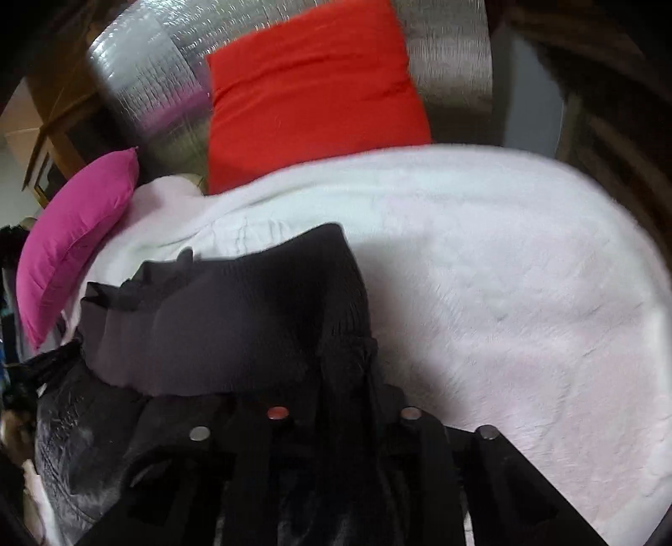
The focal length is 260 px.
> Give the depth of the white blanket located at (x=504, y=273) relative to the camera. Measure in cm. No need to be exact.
16 cm
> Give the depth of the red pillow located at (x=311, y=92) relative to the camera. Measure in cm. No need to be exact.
31 cm
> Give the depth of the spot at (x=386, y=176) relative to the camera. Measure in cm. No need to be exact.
25 cm
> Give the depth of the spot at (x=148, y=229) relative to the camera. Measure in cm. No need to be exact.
30 cm
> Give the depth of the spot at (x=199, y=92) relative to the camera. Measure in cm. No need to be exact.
44 cm
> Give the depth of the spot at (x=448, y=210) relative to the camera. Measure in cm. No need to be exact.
21 cm
